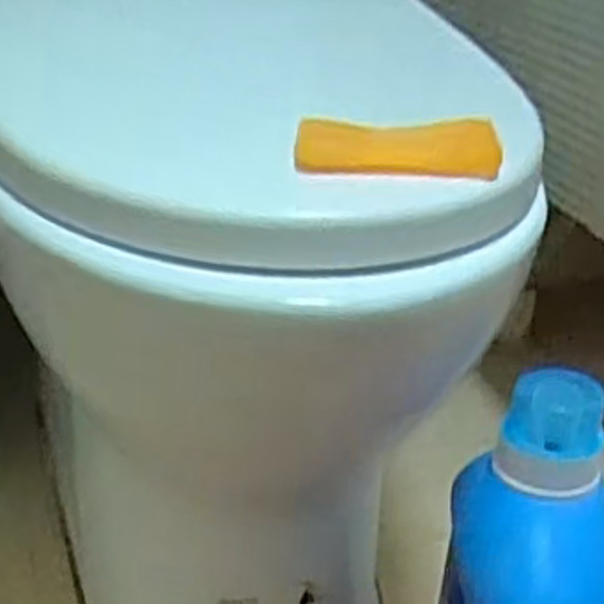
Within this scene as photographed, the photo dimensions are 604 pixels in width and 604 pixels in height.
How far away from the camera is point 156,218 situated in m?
0.496

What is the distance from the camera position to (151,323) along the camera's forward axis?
1.694ft

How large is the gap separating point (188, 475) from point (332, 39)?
0.499 m

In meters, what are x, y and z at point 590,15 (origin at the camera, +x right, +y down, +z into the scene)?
(0.279, -0.276, 1.091)

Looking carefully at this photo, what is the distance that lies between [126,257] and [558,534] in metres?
0.295

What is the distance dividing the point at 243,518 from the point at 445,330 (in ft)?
0.659

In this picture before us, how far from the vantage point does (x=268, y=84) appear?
103.5 cm

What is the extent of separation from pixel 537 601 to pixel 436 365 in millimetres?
161

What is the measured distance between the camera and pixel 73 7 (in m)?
0.858

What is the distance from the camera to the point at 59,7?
0.868 m

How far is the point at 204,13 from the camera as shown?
2.879 feet

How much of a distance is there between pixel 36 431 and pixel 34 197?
459 mm

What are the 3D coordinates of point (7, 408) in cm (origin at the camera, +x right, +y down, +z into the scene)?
(-27.9, 10.0, 94.6)

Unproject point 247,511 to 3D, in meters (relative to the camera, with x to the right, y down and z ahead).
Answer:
(-0.035, 0.134, 0.646)

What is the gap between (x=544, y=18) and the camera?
111.7 centimetres

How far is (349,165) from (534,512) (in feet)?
0.752

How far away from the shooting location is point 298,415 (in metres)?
0.572

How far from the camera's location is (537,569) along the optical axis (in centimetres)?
60.4
